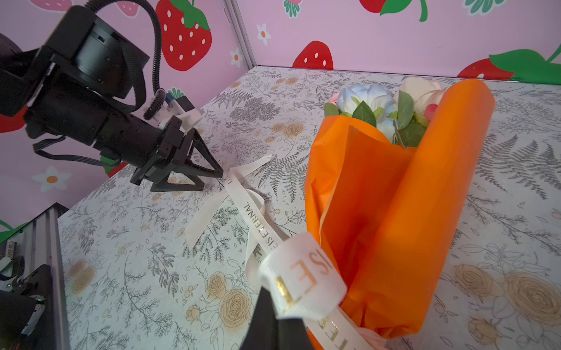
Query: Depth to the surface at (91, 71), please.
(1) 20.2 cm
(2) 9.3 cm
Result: (1)
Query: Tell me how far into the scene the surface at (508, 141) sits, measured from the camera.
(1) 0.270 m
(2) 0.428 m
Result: (1)
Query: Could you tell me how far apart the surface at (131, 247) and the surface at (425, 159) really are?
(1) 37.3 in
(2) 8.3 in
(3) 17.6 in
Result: (3)
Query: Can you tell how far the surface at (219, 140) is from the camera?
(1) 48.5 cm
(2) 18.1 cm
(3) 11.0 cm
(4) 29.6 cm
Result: (1)
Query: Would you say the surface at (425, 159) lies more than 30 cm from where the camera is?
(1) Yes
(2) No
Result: (2)
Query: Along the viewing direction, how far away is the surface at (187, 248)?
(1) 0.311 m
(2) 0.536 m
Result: (1)
